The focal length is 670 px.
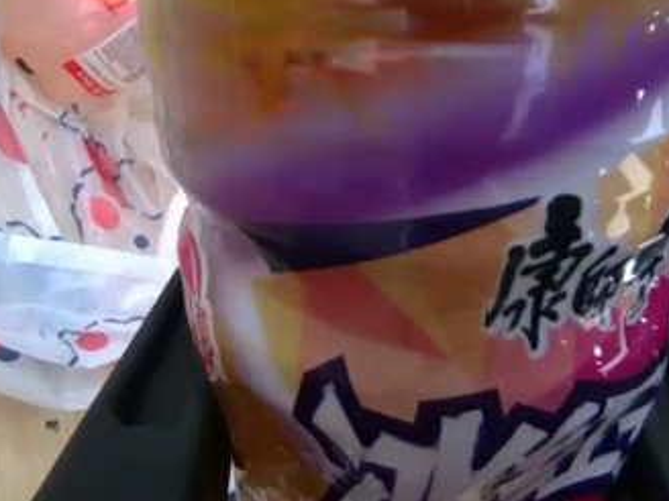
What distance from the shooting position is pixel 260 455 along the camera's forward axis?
8.2 cm

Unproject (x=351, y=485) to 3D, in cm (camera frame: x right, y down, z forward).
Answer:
(0.2, 2.7, 7.6)

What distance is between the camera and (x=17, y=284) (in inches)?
8.49

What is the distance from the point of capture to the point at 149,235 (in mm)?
338

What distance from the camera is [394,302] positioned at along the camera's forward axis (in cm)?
6.5

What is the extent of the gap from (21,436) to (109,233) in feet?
0.395

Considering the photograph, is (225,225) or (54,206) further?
(54,206)

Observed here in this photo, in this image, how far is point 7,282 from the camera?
0.213 m

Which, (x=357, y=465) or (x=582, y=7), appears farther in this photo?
(x=357, y=465)

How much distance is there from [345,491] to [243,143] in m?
0.042

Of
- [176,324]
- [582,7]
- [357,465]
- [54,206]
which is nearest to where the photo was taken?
[582,7]

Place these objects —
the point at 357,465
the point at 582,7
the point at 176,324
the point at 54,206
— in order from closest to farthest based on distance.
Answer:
the point at 582,7 → the point at 357,465 → the point at 176,324 → the point at 54,206

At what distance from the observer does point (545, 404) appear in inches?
2.74

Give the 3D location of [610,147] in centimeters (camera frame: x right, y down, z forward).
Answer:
(2.5, -0.9, 5.9)

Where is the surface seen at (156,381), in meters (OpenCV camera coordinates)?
(-0.023, 0.017, 0.088)

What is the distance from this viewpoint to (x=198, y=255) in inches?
2.97

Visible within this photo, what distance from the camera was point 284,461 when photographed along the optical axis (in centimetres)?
7.9

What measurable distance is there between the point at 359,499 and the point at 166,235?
0.272m

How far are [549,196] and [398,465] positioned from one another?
0.034 metres

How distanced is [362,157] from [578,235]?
0.022 metres

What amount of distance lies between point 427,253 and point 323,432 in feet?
0.082

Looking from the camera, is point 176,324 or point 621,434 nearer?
point 621,434

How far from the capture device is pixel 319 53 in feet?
0.183
